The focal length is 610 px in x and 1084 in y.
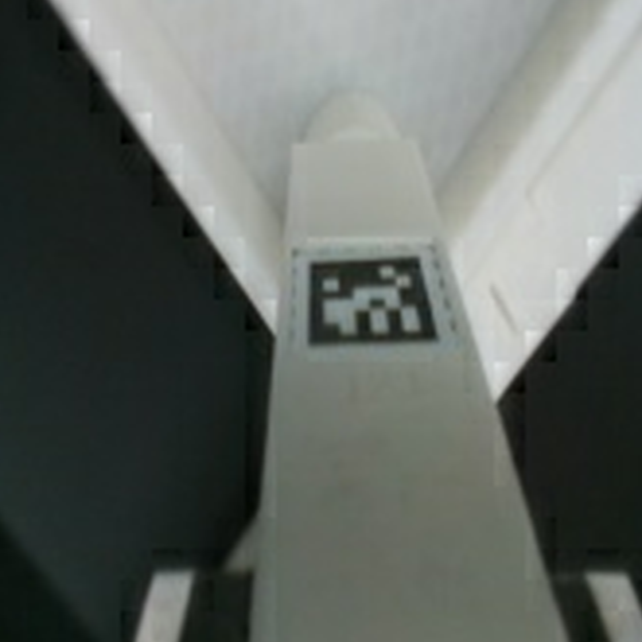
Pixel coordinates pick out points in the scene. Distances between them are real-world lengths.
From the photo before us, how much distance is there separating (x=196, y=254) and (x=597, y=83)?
4.49 inches

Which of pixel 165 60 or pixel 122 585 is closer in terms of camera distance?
pixel 165 60

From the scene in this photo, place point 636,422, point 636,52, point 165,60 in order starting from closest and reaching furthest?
point 636,52, point 165,60, point 636,422

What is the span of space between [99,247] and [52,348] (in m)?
0.025

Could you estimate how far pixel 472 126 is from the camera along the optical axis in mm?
174

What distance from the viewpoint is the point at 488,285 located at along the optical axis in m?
0.159

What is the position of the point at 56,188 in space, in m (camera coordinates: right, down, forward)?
(-0.077, -0.022, 0.183)

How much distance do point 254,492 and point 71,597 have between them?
0.068 m

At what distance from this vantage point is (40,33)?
17.3cm

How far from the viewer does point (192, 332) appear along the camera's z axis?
0.633 feet

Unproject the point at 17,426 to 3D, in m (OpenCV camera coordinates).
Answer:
(-0.097, 0.019, 0.202)

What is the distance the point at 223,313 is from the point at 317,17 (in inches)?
2.31

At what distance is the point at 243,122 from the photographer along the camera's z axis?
17.6cm

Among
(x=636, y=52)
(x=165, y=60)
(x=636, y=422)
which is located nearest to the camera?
(x=636, y=52)

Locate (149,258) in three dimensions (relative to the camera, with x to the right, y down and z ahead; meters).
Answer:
(-0.052, -0.011, 0.187)

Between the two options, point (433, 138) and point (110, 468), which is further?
point (110, 468)

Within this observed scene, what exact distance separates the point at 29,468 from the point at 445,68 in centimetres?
15.0

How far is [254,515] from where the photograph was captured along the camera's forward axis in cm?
20.8

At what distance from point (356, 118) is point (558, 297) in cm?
6.0

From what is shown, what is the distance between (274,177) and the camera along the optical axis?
0.588ft

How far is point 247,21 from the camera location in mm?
169

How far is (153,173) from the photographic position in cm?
18.1

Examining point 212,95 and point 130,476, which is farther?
point 130,476
